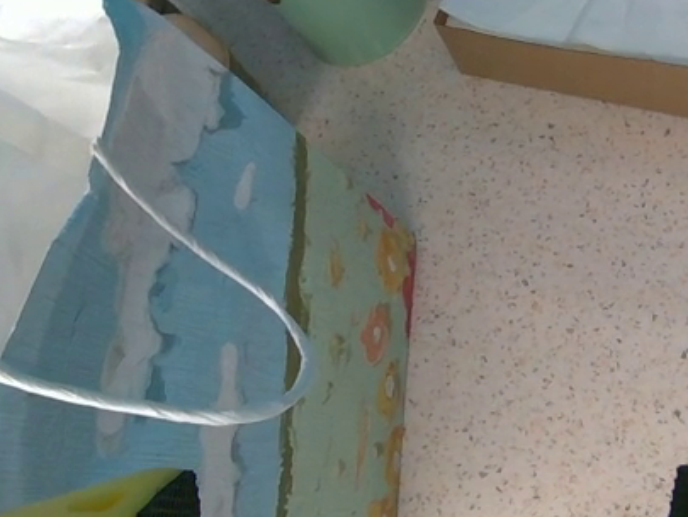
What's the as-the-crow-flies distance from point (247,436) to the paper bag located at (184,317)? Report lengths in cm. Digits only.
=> 5.6
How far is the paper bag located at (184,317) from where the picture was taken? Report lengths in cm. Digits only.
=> 24.5
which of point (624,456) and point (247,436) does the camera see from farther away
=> point (624,456)
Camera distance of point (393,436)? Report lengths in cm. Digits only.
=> 38.5
